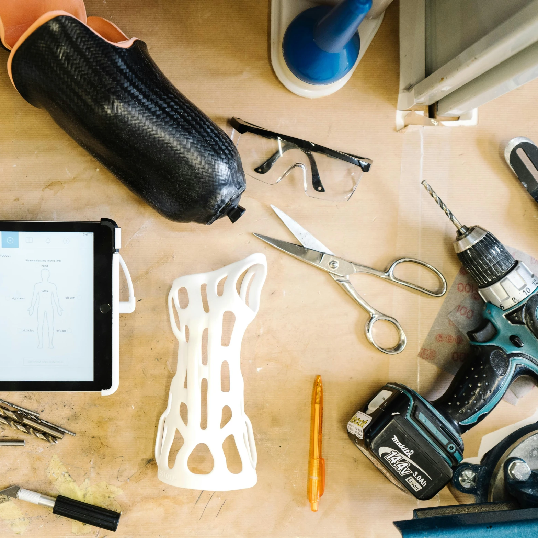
Do you know how wide the orange ballpoint pen is? (in cm) 1.2 cm.
Need the orange ballpoint pen's length. (in cm) 14.0 cm.
Say the depth of the orange ballpoint pen. (in cm) 55.2 cm.
how far away is the clear safety glasses from the camera in this shot
(in cm) 54.9 cm.
